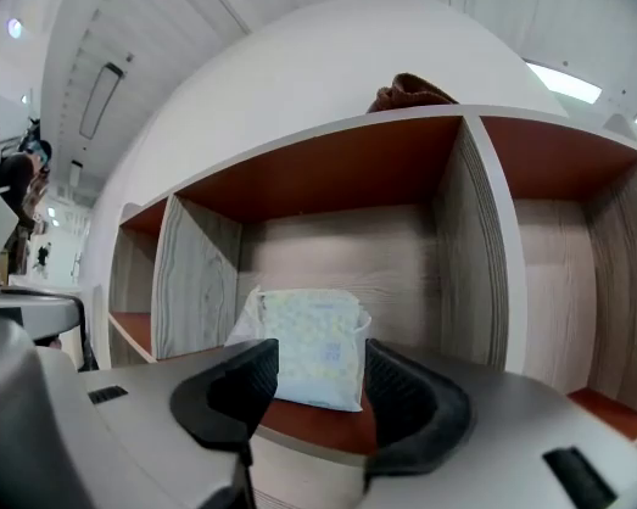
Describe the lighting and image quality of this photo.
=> Brightly lit, slightly soft, with wide-angle distortion.
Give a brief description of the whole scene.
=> A gripper with two black fingers faces a shelving unit with wood-grain panels and reddish-brown surfaces, where a pale plastic package sits in one compartment. A dark brown item rests on top of the unit. Behind it are a white wall and ceiling, with part of a room visible at the left.
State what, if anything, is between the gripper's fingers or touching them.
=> A pale plastic package is between the open black fingers, though it isn't clear whether they are touching it.
Please tell me the depth of pixel (x=394, y=88) as seen from the camera.
=> 9.6 centimetres
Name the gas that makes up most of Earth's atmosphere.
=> Nitrogen
